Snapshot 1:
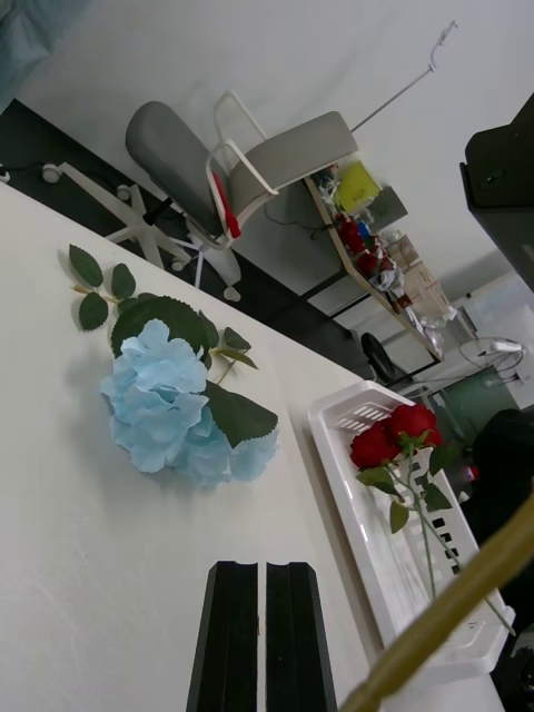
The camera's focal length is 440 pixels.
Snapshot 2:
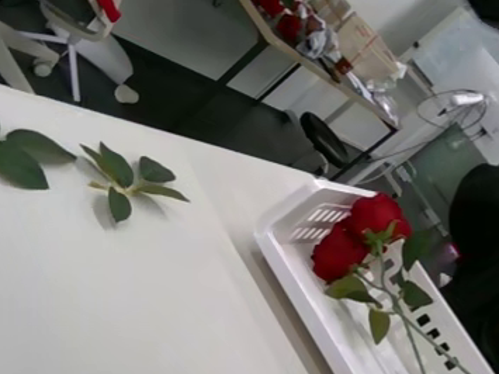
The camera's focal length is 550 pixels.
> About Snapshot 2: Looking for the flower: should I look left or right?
Right.
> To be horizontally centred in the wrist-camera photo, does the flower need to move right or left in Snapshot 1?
Left.
